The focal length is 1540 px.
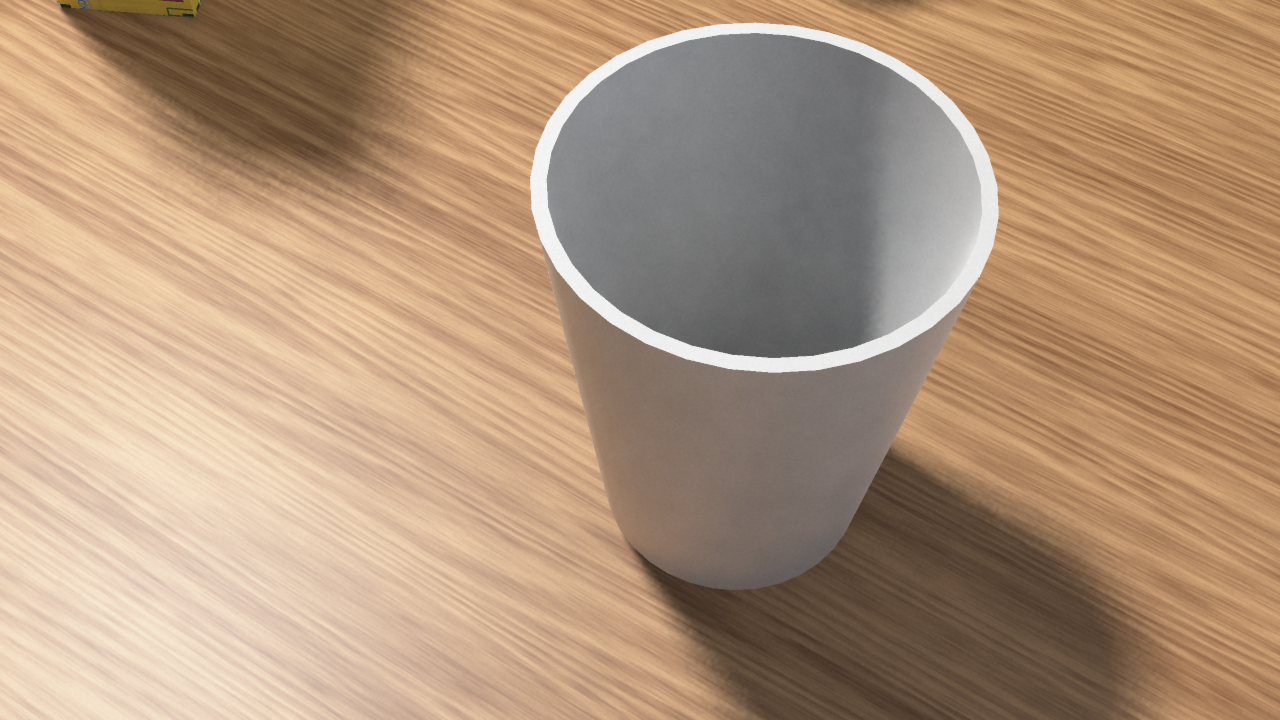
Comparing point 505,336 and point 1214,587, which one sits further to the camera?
point 505,336

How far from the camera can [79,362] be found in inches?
15.15

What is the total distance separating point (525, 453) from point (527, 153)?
9.8 cm

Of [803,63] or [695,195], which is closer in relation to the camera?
[803,63]

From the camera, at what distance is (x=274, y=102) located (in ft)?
1.44

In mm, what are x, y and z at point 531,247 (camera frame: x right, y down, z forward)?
(-29, -30, 408)

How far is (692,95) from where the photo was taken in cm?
31.6

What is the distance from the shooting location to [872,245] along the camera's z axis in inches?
12.99

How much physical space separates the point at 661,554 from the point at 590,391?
2.28 inches

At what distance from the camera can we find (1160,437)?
375 millimetres

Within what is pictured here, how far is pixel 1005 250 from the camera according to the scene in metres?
0.41

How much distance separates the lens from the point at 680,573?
0.35 meters

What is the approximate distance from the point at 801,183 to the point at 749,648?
103 mm

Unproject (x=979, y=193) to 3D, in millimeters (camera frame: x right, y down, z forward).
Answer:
(62, -31, 284)

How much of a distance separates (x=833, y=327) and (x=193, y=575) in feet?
0.51

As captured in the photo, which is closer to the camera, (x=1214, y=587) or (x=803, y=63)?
(x=803, y=63)

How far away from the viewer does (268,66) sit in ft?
1.47
